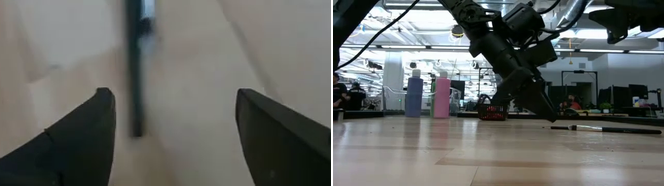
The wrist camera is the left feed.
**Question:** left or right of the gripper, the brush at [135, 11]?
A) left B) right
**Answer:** A) left

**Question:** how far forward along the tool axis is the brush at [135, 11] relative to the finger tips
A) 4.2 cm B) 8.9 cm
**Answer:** A) 4.2 cm

